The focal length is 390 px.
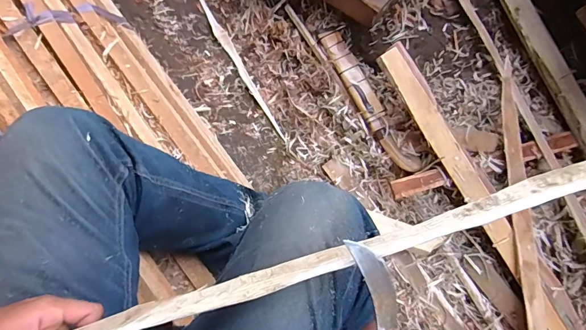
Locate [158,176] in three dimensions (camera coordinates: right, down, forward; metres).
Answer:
(-0.184, 0.015, 0.536)

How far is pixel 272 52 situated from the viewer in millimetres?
1133

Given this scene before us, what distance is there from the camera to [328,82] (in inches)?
42.23

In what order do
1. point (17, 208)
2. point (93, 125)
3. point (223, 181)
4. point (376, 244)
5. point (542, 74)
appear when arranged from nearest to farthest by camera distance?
point (376, 244) < point (17, 208) < point (93, 125) < point (223, 181) < point (542, 74)

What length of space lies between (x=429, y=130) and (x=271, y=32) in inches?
20.69

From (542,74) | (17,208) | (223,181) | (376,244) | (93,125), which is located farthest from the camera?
(542,74)

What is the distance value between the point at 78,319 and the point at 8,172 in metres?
0.187

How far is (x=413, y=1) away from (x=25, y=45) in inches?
35.80

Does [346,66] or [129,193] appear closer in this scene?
[129,193]

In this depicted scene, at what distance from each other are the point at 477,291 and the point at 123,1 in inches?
47.26

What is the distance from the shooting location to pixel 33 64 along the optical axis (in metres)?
0.701

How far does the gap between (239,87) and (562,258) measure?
929 mm

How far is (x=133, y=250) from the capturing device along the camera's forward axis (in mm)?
482

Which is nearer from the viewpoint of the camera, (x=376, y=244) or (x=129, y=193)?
(x=376, y=244)

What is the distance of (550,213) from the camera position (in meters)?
0.975

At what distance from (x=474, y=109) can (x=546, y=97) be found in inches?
7.46

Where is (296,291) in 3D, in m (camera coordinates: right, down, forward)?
(0.003, 0.115, 0.356)

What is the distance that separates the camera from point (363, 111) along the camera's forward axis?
1.022m

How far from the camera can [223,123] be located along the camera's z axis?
1008mm

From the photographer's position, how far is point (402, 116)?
1019 mm

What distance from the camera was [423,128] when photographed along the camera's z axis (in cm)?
93.4

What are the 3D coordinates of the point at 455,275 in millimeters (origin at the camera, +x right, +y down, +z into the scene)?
(419, 284, 1010)

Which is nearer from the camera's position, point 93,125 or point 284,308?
point 284,308
